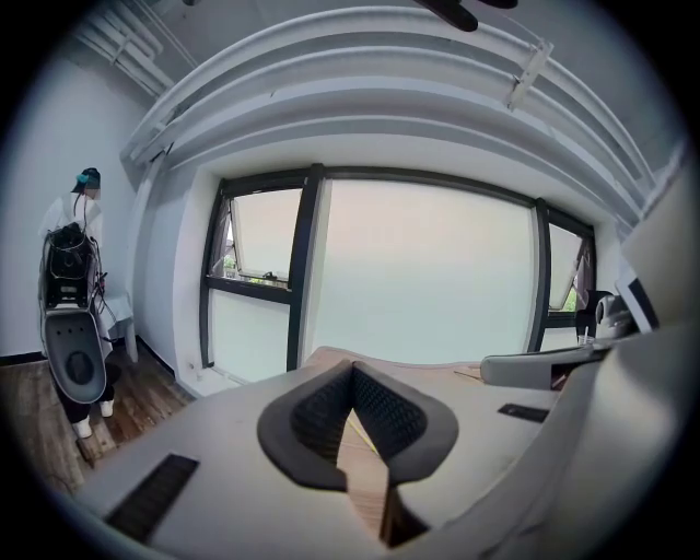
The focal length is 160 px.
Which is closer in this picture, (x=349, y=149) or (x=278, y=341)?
(x=349, y=149)

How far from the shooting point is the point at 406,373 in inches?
19.58

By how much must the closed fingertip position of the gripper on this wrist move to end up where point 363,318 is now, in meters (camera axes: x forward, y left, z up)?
(0.879, -0.082, -0.197)

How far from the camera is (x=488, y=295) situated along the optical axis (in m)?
0.86

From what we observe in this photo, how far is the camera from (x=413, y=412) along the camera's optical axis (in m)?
0.06

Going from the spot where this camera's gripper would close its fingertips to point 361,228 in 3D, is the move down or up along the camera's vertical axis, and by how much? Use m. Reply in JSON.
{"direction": "up", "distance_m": 0.369}

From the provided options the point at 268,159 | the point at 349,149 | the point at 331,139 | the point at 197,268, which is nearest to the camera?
the point at 331,139

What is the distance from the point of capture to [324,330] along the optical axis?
3.372 feet

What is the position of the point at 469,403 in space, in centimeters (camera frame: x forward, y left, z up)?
(33.0, -33.4, -34.6)

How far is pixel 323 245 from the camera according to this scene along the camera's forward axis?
1.05 meters

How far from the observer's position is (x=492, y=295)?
858 millimetres

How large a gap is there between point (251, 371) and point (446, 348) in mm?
1426

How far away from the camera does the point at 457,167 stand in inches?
30.51

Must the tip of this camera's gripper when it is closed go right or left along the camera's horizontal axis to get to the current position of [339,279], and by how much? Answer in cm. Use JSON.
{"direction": "left", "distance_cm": 6.6}

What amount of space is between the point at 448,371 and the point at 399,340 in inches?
17.44

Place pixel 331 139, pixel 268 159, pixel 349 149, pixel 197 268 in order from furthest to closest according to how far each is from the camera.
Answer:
1. pixel 197 268
2. pixel 268 159
3. pixel 349 149
4. pixel 331 139

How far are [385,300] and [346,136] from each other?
3.064 feet

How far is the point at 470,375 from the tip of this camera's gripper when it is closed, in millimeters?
623

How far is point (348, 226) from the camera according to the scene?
3.363 ft

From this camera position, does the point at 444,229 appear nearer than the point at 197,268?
Yes

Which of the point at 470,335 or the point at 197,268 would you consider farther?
the point at 197,268

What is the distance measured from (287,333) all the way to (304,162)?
114.4cm

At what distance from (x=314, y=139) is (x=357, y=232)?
1.944 feet

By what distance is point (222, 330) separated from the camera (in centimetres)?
114.0

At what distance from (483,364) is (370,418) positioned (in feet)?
0.35

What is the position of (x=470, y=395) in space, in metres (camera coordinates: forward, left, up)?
(0.360, -0.360, -0.347)

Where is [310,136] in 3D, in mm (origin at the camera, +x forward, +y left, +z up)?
(710, 207, 760)
